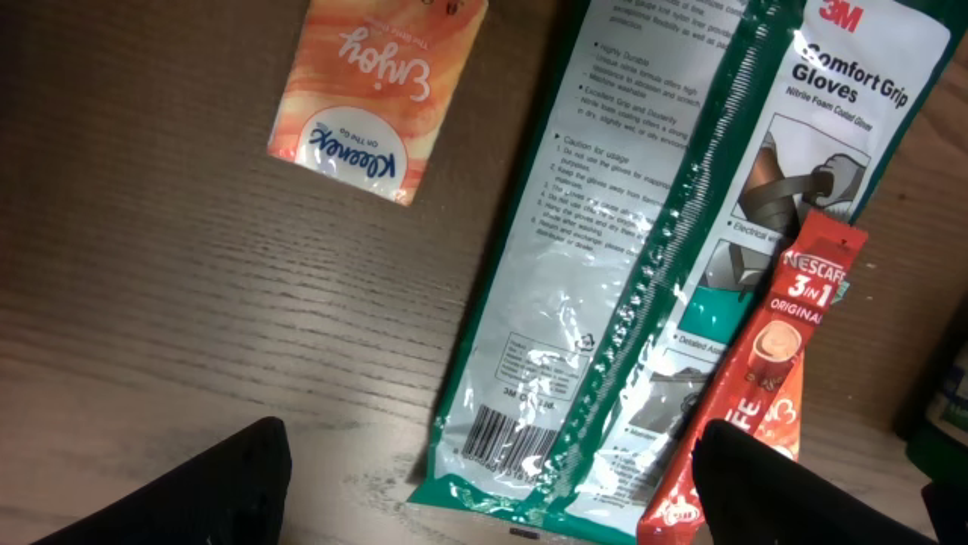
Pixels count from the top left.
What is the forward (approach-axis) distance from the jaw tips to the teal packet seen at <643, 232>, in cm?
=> 10.3 cm
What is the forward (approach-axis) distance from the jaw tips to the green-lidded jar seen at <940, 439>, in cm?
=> 12.2 cm
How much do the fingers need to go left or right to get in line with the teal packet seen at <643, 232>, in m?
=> Right: 0.060 m
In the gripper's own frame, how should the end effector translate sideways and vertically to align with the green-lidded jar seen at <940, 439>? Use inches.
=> Right: 9.4 in, down: 4.7 in
